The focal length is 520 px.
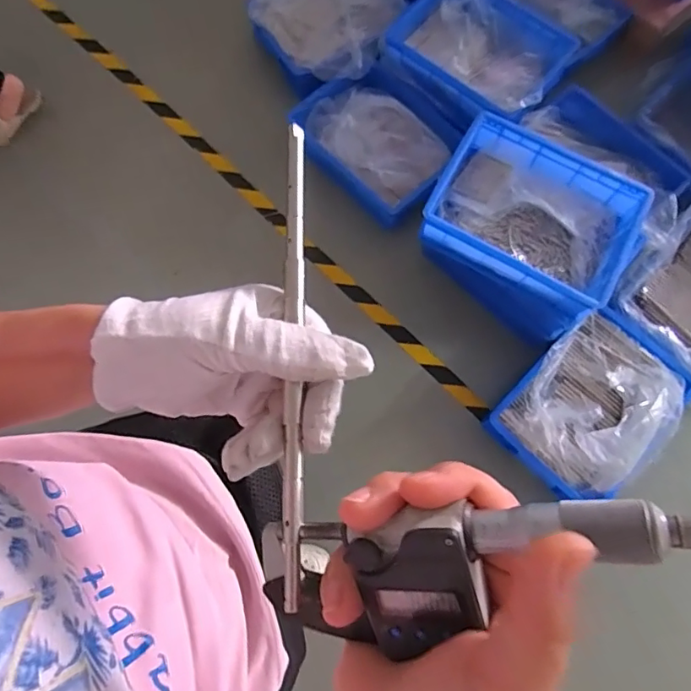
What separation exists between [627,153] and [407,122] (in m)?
0.554

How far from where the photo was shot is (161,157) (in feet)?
4.689

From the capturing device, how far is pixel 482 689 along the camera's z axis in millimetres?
151

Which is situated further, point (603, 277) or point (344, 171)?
point (344, 171)

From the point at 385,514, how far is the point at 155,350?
0.374ft

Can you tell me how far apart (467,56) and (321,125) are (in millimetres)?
392

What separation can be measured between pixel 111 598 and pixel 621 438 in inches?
40.73

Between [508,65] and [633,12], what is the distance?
0.402 m

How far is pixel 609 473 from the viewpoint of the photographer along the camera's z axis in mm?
1056

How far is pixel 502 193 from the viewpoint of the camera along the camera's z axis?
43.11 inches

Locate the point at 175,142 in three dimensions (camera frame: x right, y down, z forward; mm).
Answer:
(-464, -554, 1425)

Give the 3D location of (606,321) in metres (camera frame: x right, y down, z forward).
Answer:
(0.591, -0.054, 1.182)

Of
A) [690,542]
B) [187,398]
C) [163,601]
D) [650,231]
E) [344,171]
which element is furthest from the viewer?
[344,171]

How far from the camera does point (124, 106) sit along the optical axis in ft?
4.665

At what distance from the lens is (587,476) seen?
110.2cm

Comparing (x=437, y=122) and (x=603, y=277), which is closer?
(x=603, y=277)

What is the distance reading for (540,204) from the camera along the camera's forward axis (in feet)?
3.639

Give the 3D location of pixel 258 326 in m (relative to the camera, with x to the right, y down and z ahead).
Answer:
(-0.035, -0.008, 0.211)

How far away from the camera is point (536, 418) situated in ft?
3.636

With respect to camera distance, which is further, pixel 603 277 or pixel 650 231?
pixel 650 231

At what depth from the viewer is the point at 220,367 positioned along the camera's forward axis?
217 millimetres

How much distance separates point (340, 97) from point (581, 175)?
0.654 meters

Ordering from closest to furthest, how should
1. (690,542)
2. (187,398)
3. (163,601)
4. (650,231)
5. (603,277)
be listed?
1. (690,542)
2. (187,398)
3. (163,601)
4. (603,277)
5. (650,231)
